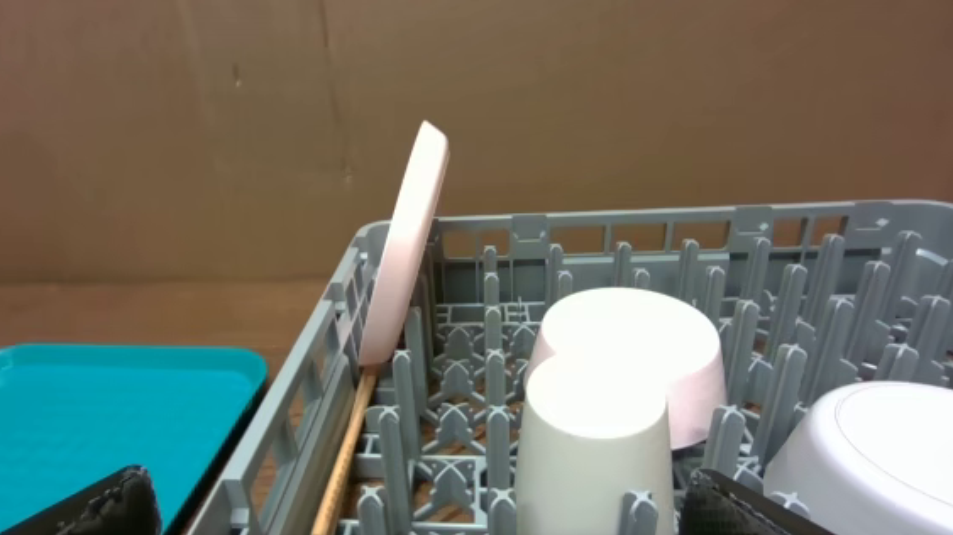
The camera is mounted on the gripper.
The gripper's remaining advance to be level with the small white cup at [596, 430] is 4.1in.
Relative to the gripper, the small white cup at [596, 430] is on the right.
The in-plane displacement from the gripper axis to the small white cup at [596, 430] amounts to 2.8in to the right and 2.6in down.
